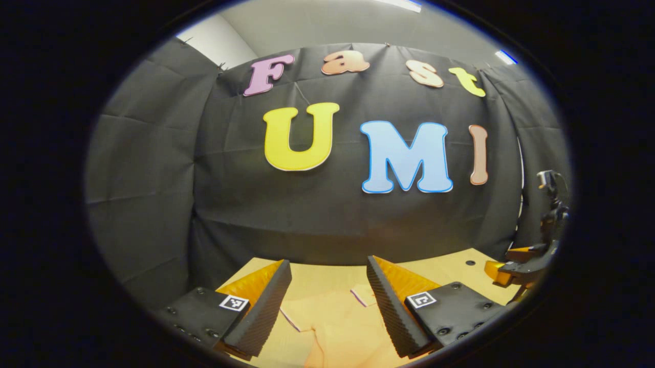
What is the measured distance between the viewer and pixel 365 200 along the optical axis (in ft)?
1.275

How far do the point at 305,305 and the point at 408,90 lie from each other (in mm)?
657

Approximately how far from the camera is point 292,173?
0.402m

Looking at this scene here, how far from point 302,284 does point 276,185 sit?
0.935 ft

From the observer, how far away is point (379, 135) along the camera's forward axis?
369mm

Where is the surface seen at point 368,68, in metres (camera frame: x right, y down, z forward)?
(0.123, -0.413, 0.358)

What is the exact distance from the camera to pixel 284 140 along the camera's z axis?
402mm

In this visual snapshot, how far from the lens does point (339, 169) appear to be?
0.391 meters

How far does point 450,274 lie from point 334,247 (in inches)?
13.57

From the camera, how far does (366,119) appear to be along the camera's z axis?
0.376 m

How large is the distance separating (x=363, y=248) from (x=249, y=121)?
523mm

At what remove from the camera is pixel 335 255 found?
1.329ft

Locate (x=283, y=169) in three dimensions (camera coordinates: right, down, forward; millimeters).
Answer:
(-112, -54, 400)

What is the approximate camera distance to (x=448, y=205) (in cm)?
36.9

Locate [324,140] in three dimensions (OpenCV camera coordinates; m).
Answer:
(-0.007, -0.135, 0.394)

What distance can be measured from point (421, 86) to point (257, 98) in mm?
519

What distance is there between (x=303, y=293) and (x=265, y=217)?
239 millimetres

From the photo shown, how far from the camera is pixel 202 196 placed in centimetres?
42.3
